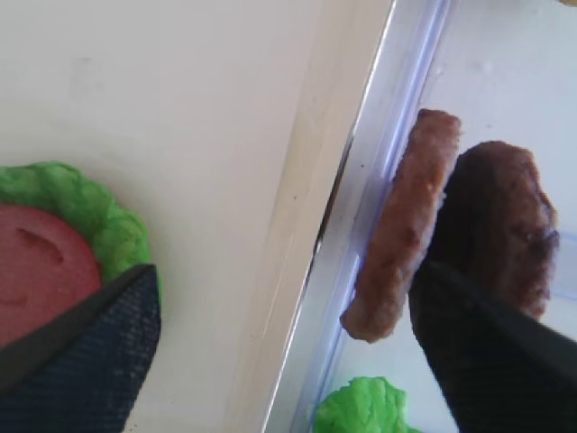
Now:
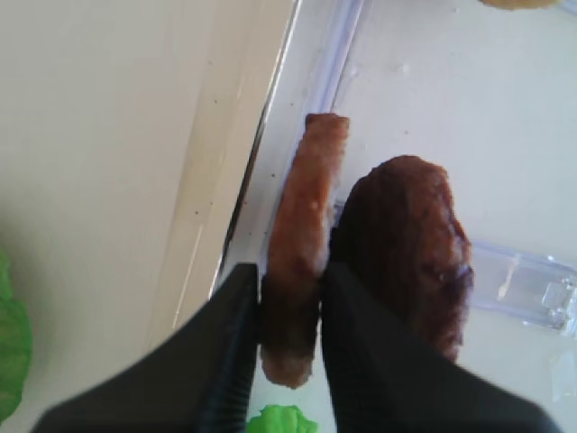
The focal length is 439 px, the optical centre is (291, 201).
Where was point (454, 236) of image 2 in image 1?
[541, 204]
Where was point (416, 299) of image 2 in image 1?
[505, 258]
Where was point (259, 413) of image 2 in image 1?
[347, 384]
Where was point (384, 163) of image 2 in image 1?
[471, 149]
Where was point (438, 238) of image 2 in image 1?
[526, 205]
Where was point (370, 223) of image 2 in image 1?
[457, 202]
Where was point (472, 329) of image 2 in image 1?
[555, 316]
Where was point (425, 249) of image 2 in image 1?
[513, 215]
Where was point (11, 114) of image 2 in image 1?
[151, 113]
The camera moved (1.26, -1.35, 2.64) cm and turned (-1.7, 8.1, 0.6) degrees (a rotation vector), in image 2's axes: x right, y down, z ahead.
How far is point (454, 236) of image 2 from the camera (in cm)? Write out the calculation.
Match in image 1: (541, 204)
Lens distortion: small
Corrected for the turn = (541, 204) rotated by (1.7, -8.1, -0.6) degrees = (464, 189)
Disparity in y = 189 − 236 = -47 px
Pixels from centre = 189 − 201 = -12 px
Depth = (focal length × move down − pixels from centre × move ahead) / disparity = (439 × (-1.35) − (-12) × 2.64) / (-47) = (-592.65 − (-31.68)) / (-47) = -560.97 / (-47) = 11.9 cm
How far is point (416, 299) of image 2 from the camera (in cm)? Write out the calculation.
Match in image 1: (505, 258)
Lens distortion: small
Corrected for the turn = (505, 258) rotated by (1.7, -8.1, -0.6) degrees = (433, 240)
Disparity in y = 240 − 299 = -59 px
Pixels from centre = 240 − 201 = 39 px
Depth = (focal length × move down − pixels from centre × move ahead) / disparity = (439 × (-1.35) − 39 × 2.64) / (-59) = (-592.65 − 102.96) / (-59) = -695.61 / (-59) = 11.8 cm
